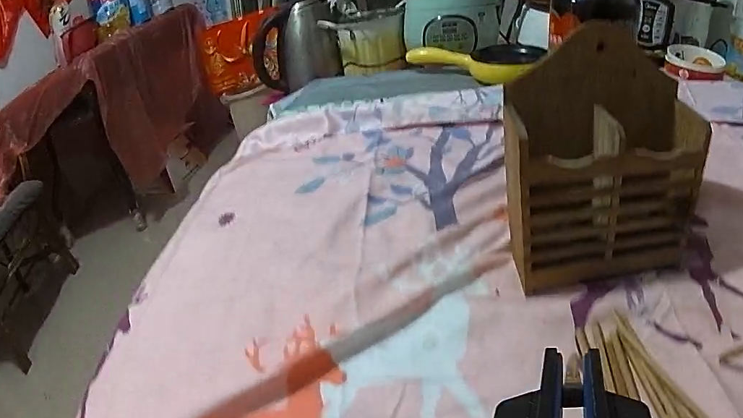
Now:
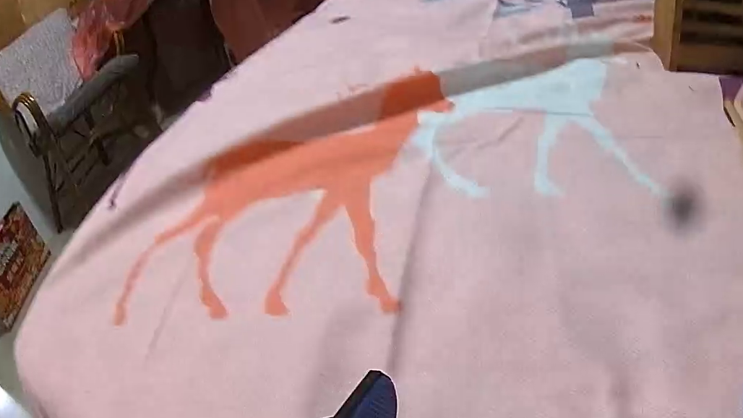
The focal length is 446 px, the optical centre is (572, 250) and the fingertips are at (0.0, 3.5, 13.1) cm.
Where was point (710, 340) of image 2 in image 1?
out of view
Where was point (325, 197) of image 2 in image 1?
out of view
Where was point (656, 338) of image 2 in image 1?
out of view
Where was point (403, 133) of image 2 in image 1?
[314, 416]
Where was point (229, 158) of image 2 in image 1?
out of view
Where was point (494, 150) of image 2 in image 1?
out of view
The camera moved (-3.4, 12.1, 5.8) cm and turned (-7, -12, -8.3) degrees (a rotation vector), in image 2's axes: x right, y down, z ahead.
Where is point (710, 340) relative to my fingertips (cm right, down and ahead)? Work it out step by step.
Same point in image 1: out of view, so can't triangulate
Depth: about 14.8 cm
Right of the camera: about 4.8 cm
Down from the camera: about 3.1 cm
From the fingertips = (right, down, depth) - fingertips = (4.8, 3.1, 14.8) - (0.0, 3.5, 13.1) = (4.8, -0.4, 1.7) cm
Between the fingers? no
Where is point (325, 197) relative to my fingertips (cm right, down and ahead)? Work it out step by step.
Same point in image 1: out of view, so can't triangulate
Depth: about 19.5 cm
Right of the camera: about -12.2 cm
Down from the camera: about -2.6 cm
From the fingertips = (right, down, depth) - fingertips = (-12.2, -2.6, 19.5) - (0.0, 3.5, 13.1) = (-12.2, -6.1, 6.4) cm
Between the fingers? no
